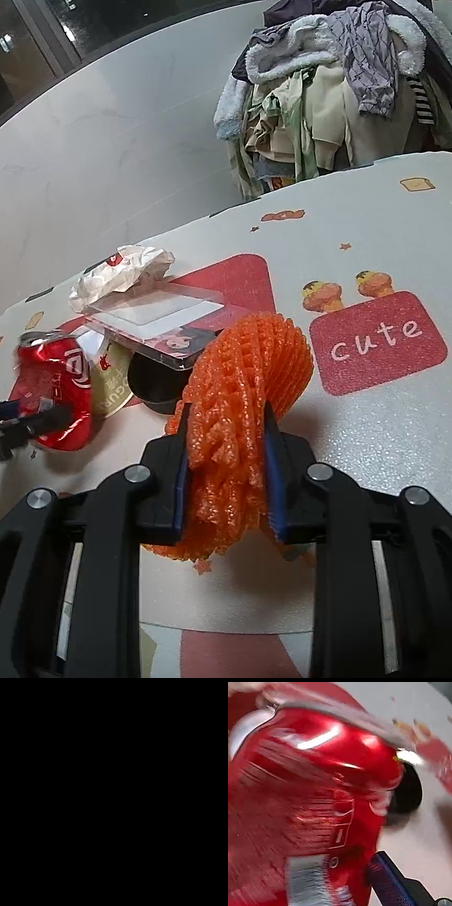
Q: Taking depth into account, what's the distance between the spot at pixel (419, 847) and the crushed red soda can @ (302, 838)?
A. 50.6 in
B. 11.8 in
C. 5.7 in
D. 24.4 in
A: C
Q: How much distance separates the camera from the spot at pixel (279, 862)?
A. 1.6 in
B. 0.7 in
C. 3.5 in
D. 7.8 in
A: C
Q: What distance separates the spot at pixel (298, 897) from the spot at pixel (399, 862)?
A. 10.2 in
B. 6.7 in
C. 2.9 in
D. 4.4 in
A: D
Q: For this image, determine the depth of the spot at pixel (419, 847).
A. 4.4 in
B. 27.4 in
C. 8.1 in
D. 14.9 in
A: C
